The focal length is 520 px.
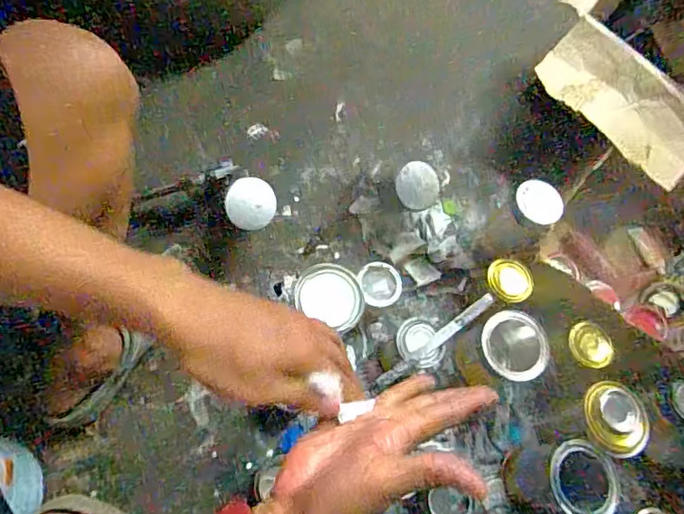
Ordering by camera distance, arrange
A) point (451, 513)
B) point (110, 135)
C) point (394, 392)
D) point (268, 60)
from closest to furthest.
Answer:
1. point (394, 392)
2. point (110, 135)
3. point (451, 513)
4. point (268, 60)

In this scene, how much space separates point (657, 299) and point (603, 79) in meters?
0.421

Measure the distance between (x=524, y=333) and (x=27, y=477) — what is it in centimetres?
71.6

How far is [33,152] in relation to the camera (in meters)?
0.472

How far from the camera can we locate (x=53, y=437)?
712mm

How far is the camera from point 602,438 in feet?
2.506

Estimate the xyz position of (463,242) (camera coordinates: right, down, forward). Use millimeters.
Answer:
(226, -28, 962)

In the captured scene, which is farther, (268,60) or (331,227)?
(268,60)

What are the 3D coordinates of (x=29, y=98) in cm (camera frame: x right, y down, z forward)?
(-27.1, -13.8, 44.9)

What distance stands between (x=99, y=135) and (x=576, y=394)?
2.446 ft

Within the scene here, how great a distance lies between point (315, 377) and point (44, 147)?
1.083ft

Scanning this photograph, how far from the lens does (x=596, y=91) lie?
936 millimetres

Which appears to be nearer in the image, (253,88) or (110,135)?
(110,135)

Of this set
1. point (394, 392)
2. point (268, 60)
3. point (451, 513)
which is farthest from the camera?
point (268, 60)

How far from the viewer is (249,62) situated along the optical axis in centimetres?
104.3

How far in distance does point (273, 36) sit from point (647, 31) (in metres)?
0.834

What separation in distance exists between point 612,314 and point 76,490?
825 mm

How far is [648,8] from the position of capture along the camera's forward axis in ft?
3.750

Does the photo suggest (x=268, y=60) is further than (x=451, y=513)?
Yes

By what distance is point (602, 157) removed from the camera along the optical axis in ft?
3.123

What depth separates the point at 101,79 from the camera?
1.512 ft

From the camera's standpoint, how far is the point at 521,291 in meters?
0.809

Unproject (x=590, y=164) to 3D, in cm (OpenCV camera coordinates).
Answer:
(46.3, -17.3, 96.6)
